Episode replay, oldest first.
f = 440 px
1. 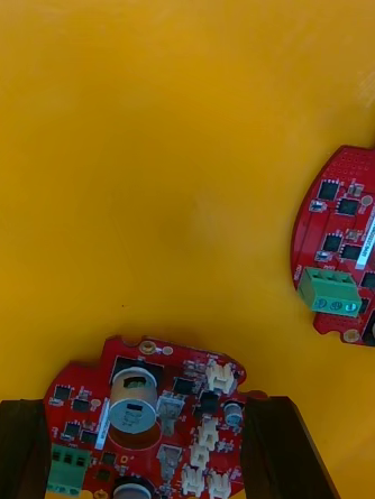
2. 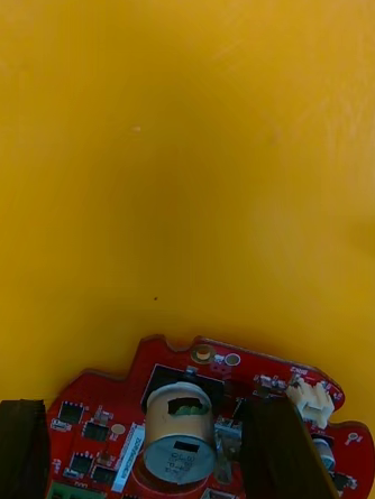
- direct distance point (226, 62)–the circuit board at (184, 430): 3.0 inches
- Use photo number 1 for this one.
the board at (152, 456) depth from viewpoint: 7.2 inches
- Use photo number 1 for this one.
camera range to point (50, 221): 5.3 inches
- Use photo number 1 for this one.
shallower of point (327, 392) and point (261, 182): point (261, 182)
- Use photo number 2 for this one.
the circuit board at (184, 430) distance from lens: 3.9 inches
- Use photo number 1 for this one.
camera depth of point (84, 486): 7.6 inches
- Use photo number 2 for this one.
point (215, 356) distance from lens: 4.2 inches
